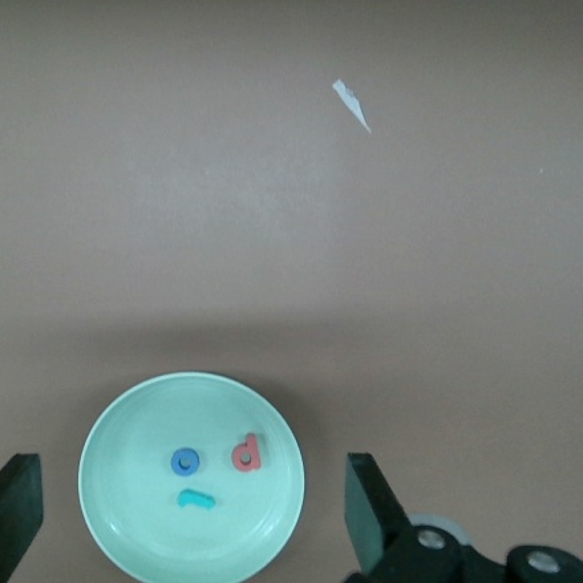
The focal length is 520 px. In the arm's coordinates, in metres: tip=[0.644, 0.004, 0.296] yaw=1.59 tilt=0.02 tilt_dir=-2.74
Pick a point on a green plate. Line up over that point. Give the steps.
Green plate: pixel (213, 519)
Spot straight below the gripper: (219, 315)
Gap right in the image ≈ -0.009 m
Gap up in the image ≈ -0.187 m
Image right, in the arm's axes = (cos(yaw), sin(yaw)) = (cos(1.59), sin(1.59)) = (-0.019, 1.000)
Image up, in the arm's axes = (-sin(yaw), cos(yaw)) = (-1.000, -0.019)
Move = gap right × image right + gap up × image up = -0.009 × (-0.019, 1.000) + (-0.187) × (-1.000, -0.019) = (0.187, -0.005) m
Target = tip + move = (0.644, 0.004) + (0.187, -0.005) = (0.831, -0.001) m
Length of the move = √(0.187² + (-0.005)²) = 0.187 m
Already lined up (within 0.02 m)? 0.187 ≥ 0.02, so no
